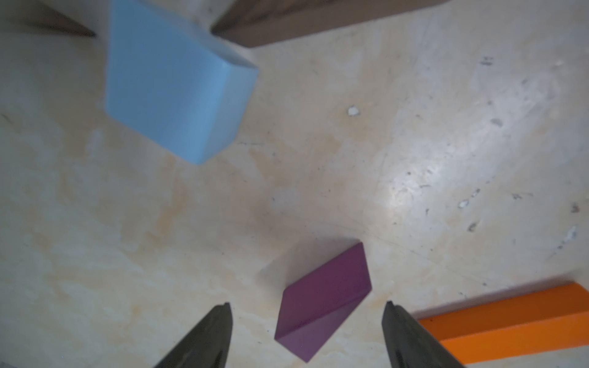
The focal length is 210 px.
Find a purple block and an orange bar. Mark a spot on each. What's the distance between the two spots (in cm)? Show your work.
Purple block: at (320, 300), depth ≈ 9.9 cm
Orange bar: at (537, 322), depth ≈ 10.1 cm
Gap across the image ≈ 10.8 cm
Depth gap = 10.1 - 9.9 = 0.2 cm
Distance = √(gap across the image² + depth gap²) = √(10.8² + 0.2²) = 10.8 cm
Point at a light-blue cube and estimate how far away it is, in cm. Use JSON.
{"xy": [181, 83], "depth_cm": 5.2}
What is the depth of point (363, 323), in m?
0.133
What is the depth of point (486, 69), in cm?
6.8
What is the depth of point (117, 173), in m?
0.100
